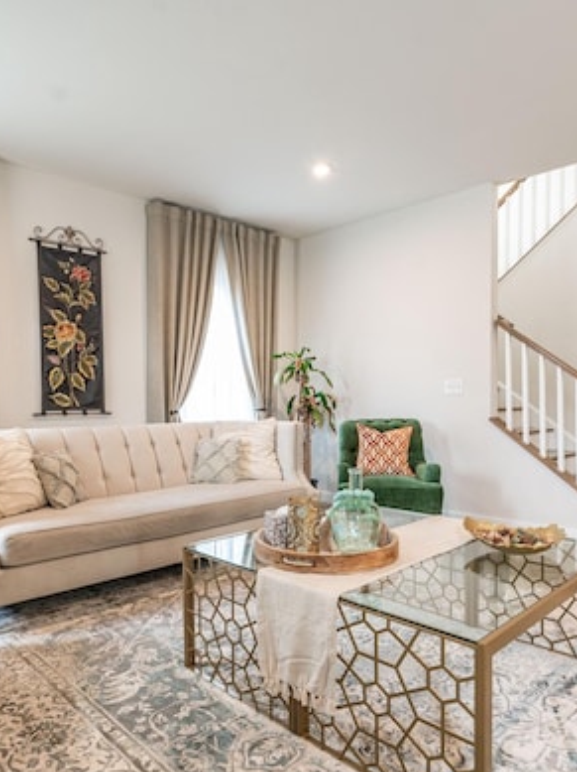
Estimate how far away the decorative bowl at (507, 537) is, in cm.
205.9
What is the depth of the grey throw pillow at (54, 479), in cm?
299.6
